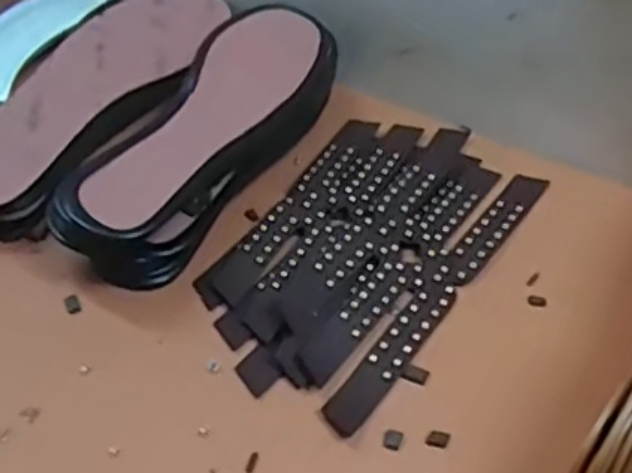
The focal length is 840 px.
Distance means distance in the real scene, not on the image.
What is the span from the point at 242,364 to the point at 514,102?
257mm

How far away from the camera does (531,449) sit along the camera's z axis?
0.39m

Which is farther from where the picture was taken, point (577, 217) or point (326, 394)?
point (577, 217)

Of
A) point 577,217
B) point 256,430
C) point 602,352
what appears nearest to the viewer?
point 256,430

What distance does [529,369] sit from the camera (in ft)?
1.39

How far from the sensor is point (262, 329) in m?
0.41

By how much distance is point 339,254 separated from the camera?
0.44 metres

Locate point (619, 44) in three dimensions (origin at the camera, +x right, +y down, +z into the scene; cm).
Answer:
(16.9, -10.8, 48.4)

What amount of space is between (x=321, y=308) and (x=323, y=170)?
0.10m

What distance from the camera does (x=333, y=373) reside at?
1.321ft

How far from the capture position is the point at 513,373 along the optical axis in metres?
0.42

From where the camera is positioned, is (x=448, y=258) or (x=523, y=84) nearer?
(x=448, y=258)

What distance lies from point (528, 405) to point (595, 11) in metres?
0.22

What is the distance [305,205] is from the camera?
467 millimetres

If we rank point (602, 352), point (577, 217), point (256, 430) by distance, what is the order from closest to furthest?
point (256, 430), point (602, 352), point (577, 217)

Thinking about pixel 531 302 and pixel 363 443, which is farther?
pixel 531 302

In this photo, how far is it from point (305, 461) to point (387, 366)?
0.216 feet

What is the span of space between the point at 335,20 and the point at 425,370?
254 mm

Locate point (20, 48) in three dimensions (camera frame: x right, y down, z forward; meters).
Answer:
(-0.192, -0.122, 0.532)

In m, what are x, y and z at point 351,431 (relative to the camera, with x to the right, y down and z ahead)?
(0.016, 0.089, 0.388)

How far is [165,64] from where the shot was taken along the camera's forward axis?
1.682 ft

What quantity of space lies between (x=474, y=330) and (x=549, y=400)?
1.94 inches

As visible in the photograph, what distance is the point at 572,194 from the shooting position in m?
0.51
